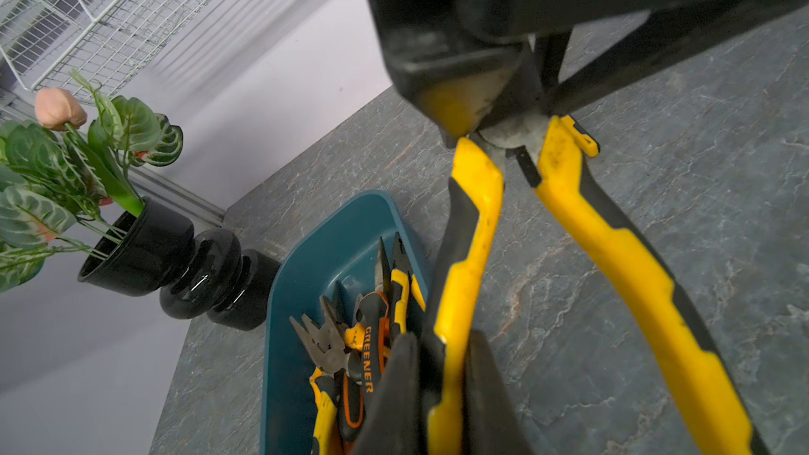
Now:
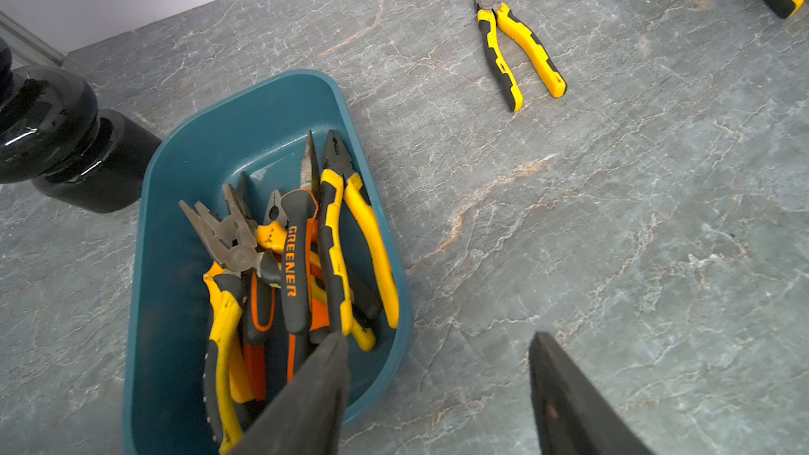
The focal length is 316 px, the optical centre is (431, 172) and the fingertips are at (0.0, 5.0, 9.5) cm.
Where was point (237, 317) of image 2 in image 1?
[333, 415]
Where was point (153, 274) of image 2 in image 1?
[277, 380]
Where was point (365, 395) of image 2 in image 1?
out of view
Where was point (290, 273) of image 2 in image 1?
[367, 370]
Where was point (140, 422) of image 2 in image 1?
out of view
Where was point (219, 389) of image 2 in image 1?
out of view
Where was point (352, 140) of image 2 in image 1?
[404, 243]
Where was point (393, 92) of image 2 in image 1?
[444, 186]
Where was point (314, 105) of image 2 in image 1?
[378, 216]
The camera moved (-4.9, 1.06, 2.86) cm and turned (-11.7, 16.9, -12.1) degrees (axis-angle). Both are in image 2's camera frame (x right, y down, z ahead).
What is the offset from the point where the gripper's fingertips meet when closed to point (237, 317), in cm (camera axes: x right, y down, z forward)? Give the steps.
Same point in image 1: (333, 415)
Lens distortion: small
Without the rotation = (333, 415) rotated by (11.7, -16.9, 12.1) degrees = (191, 320)
Disparity in x = 191 − 237 = -46 px
Pixels from centre = 191 − 431 = -240 px
Depth = (focal length × move right − pixels from centre × move ahead) ÷ disparity = (316 × (-4.9) − (-240) × 2.86) ÷ (-46) = (-1548.4 − (-686.4)) ÷ (-46) = -862 ÷ (-46) = 18.7 cm
Right of the camera ≈ -11.5 cm
Down from the camera ≈ 8.1 cm
Offset = (right, down, depth) − fingertips = (-11.5, 8.1, 18.7) − (0.0, 5.0, 9.5) = (-11.5, 3.1, 9.2) cm
Between the fingers? no
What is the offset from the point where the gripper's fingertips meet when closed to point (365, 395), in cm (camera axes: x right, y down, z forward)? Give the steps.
Same point in image 1: out of view, so can't triangulate
Depth by eye ≈ 15.2 cm
Right of the camera ≈ -3.2 cm
Down from the camera ≈ 10.1 cm
Offset = (right, down, depth) − fingertips = (-3.2, 10.1, 15.2) − (0.0, 5.0, 9.5) = (-3.2, 5.1, 5.7) cm
Between the fingers? no
